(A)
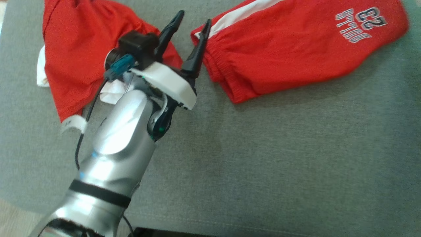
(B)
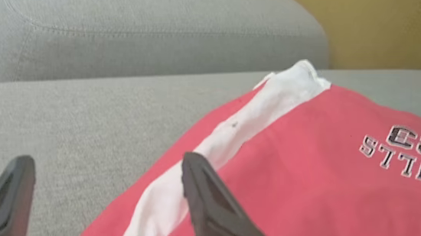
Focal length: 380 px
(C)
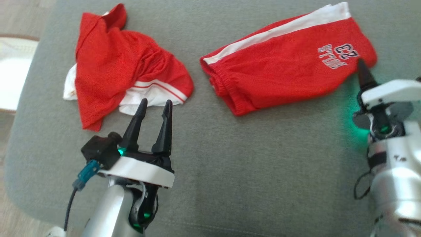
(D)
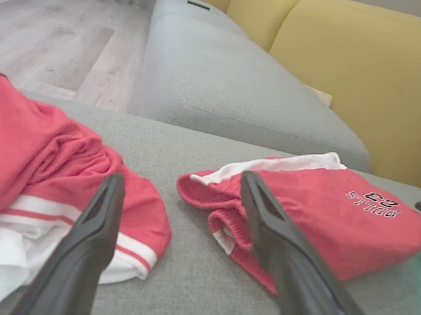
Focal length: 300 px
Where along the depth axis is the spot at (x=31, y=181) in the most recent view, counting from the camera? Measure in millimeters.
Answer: 169mm
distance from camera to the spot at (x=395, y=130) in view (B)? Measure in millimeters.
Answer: 308mm
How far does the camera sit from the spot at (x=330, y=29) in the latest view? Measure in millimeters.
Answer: 1172mm
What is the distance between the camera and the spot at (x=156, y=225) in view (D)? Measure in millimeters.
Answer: 213mm
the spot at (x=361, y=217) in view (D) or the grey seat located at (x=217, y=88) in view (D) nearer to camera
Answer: The spot at (x=361, y=217) in view (D)
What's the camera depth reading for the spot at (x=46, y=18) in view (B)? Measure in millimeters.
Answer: 430mm
